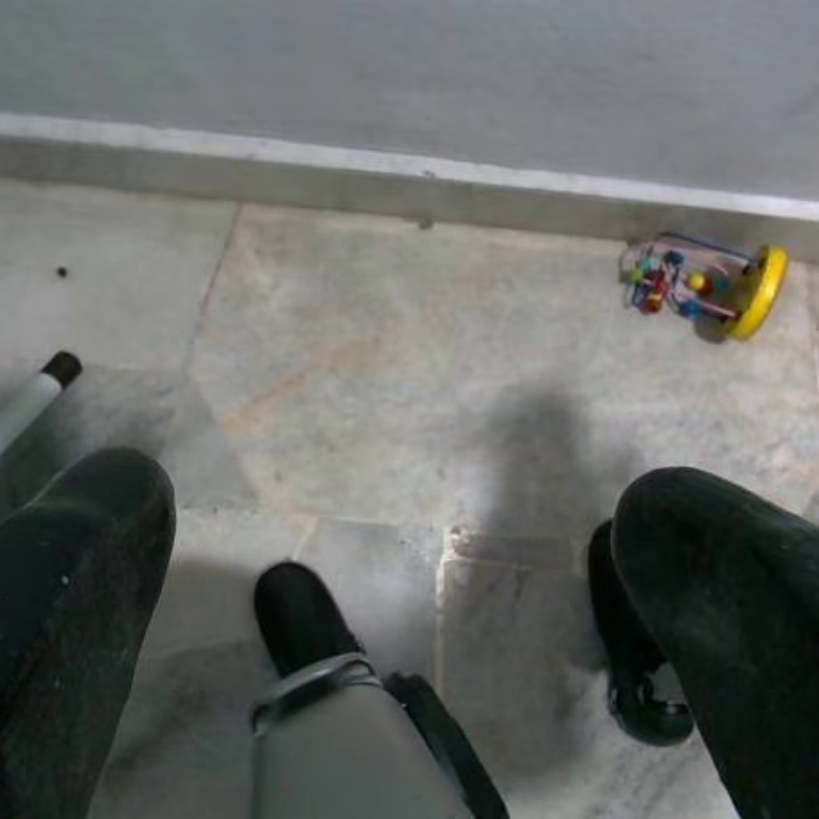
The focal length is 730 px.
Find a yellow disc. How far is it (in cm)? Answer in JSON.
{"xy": [757, 288], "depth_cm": 62.0}
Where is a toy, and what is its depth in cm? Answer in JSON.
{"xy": [708, 282], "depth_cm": 68.7}
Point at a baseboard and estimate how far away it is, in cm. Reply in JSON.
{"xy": [126, 157], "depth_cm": 62.6}
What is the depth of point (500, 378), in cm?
67.4
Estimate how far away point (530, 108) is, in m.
0.526
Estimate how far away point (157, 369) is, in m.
0.661
